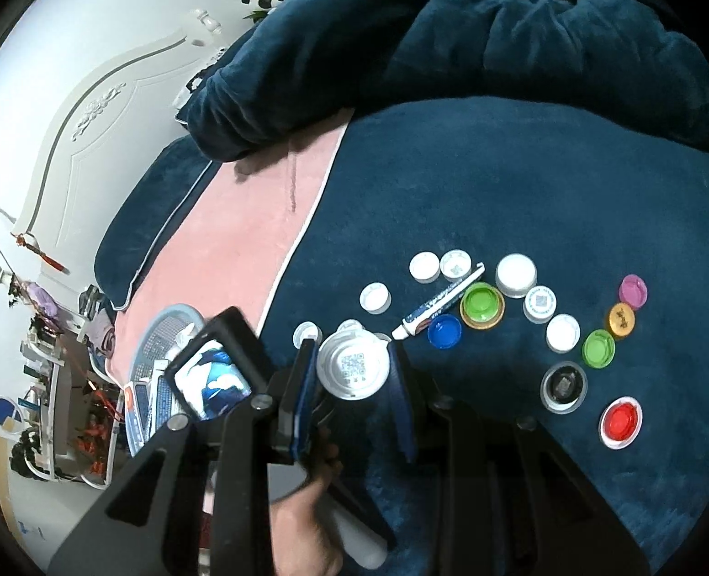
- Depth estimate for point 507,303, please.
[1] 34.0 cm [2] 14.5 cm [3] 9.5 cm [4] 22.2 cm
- 4
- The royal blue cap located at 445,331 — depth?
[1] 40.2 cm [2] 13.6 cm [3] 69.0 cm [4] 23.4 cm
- 4
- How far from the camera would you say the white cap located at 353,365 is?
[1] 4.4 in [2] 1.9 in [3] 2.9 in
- 1
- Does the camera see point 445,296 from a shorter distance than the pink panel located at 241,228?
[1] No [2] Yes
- 2
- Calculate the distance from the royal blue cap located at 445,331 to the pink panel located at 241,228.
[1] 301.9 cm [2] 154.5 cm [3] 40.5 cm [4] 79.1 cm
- 3
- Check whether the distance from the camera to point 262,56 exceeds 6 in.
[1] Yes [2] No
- 1
